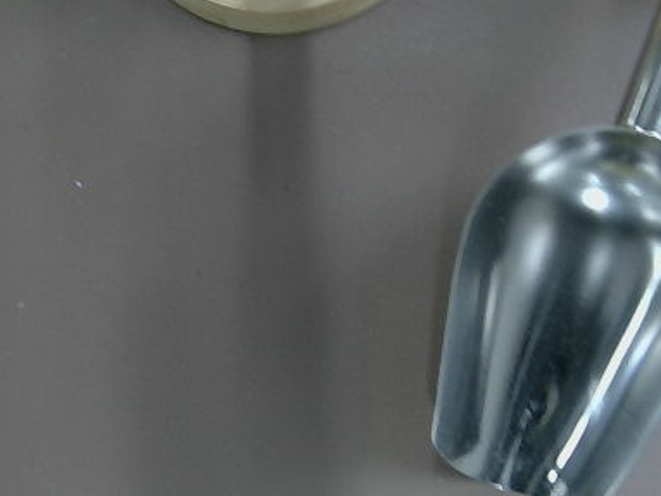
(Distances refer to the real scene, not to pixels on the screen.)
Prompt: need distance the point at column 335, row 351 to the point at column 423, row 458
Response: ~0.057 m

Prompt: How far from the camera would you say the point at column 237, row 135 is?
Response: ~0.338 m

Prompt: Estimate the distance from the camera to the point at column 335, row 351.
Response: ~0.329 m

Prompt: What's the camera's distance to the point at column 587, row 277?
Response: ~0.297 m

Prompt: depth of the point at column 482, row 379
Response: ~0.300 m

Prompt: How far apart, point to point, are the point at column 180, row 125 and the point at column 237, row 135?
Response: ~0.025 m

